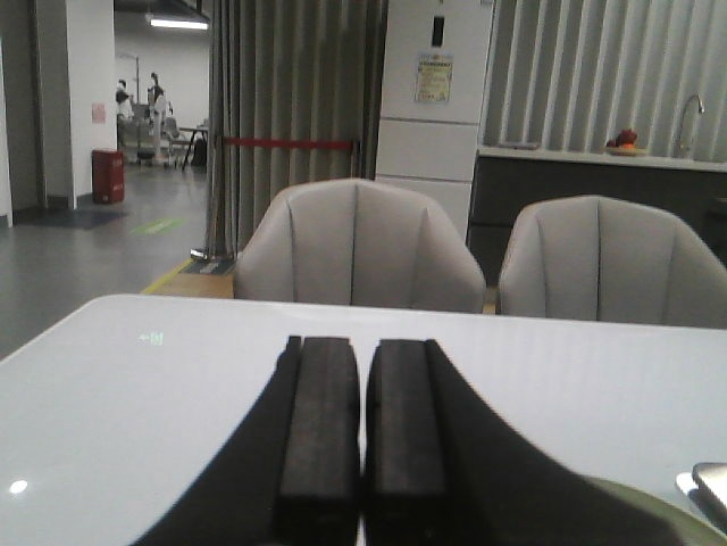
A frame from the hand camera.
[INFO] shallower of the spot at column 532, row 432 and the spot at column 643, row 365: The spot at column 532, row 432
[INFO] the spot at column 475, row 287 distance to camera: 42in
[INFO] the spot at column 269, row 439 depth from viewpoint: 3in
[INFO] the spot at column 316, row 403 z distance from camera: 4in
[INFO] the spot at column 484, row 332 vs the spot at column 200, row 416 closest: The spot at column 200, row 416
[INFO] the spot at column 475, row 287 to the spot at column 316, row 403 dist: 40in
